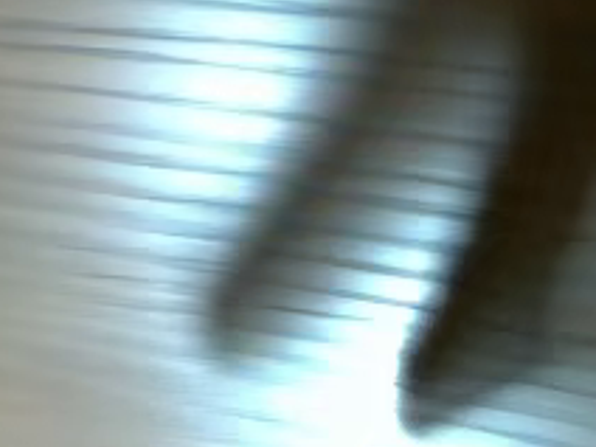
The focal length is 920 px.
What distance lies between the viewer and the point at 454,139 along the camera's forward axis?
83 millimetres

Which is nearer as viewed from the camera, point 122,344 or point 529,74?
point 529,74

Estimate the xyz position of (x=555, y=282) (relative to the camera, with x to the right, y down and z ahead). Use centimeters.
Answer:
(2.4, 0.6, 8.8)

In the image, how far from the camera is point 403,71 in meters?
0.080

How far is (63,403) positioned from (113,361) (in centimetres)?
1.2

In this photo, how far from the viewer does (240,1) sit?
8.0 centimetres

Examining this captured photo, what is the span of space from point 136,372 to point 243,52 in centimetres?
4.5

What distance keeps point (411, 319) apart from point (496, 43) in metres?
0.031

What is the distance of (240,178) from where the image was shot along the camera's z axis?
91mm

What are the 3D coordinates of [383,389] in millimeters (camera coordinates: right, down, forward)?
(9, 18, 101)

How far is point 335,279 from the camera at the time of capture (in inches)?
3.71

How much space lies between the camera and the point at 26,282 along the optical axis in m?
0.106

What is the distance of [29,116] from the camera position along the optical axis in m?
0.093

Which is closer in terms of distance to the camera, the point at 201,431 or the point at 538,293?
the point at 538,293

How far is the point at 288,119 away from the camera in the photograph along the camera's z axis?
8.6 centimetres

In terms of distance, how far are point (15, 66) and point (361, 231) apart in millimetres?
38

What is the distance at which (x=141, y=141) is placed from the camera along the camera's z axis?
0.091 m

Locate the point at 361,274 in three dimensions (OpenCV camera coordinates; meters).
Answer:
(0.006, 0.005, 0.093)

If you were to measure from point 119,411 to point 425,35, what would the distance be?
63 mm
